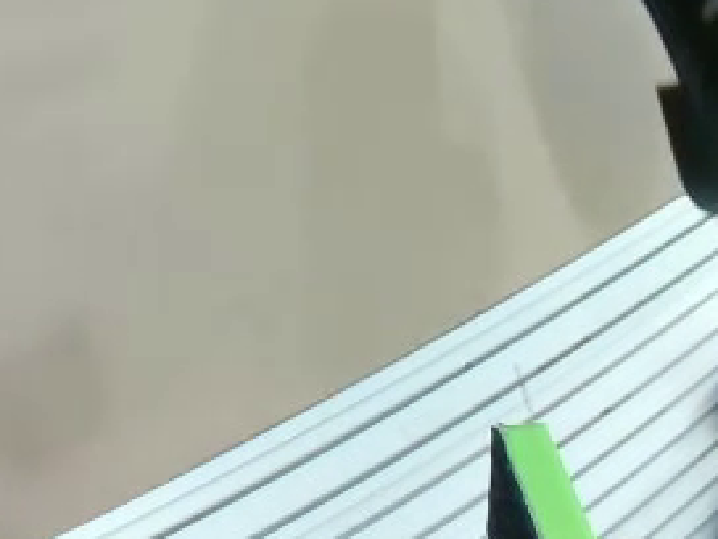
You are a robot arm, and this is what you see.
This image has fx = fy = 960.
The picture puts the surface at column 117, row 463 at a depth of 388 mm.
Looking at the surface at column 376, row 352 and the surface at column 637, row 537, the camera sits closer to the surface at column 376, row 352.
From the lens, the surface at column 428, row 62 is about 458 mm away.
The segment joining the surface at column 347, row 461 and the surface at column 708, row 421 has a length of 347 mm.
